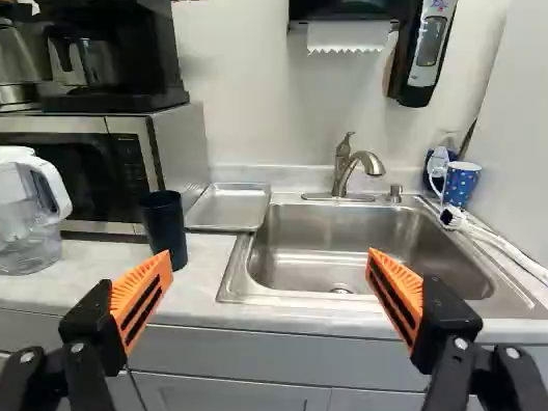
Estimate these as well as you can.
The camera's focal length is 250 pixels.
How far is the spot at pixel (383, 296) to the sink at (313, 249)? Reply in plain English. About 76.2 cm apart.
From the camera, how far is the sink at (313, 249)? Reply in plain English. Somewhere near 91.0 cm.
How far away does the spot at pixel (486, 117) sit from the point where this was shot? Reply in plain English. The depth is 77.7 cm.
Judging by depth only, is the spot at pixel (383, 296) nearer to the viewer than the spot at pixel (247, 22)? yes
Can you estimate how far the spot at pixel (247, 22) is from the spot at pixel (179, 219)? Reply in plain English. ~67.0 cm
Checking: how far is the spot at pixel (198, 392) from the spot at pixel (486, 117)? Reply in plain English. Straight line: 110.2 cm.
